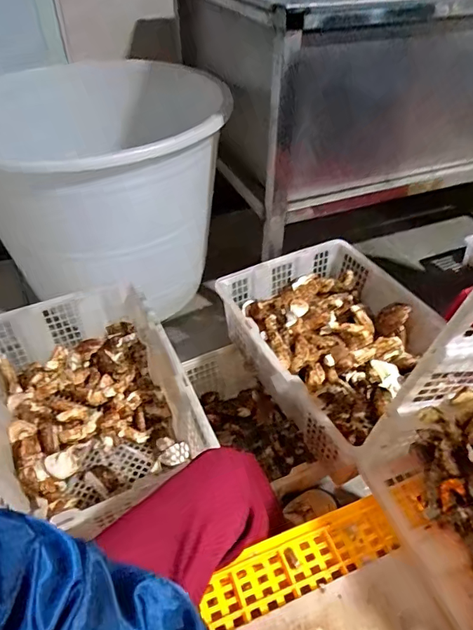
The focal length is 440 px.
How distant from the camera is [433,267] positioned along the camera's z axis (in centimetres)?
149.7

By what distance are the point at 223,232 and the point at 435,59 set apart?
86.7 cm

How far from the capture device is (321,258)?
1.04 metres

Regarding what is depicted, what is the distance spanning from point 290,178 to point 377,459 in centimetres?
62.6

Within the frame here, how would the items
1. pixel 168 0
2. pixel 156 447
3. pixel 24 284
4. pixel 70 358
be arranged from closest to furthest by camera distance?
pixel 156 447 → pixel 70 358 → pixel 168 0 → pixel 24 284

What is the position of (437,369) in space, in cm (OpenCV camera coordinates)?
(23.6, 6.4, 51.9)

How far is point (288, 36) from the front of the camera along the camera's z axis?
2.399 ft

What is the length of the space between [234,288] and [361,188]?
1.334 feet

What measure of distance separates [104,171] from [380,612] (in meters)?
0.82

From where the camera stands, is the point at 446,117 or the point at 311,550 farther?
the point at 446,117

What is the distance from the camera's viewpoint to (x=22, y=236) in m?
1.16

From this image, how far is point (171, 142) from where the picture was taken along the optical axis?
33.71 inches

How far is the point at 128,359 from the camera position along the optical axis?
3.120 feet

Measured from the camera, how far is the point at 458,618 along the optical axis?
0.52 m

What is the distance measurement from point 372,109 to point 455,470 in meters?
0.75

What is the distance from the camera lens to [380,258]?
1.56 m

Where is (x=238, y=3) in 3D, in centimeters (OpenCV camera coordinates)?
(0.5, -84.2, 119.6)

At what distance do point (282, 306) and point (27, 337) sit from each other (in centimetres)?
54.5

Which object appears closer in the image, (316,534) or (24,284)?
(316,534)

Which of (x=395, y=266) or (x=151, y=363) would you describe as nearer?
(x=151, y=363)

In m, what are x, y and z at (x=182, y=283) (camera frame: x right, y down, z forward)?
(-0.157, -0.093, 1.288)

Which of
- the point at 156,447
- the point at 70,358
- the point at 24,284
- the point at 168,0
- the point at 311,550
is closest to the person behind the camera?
the point at 311,550

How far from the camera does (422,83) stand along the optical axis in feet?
3.04
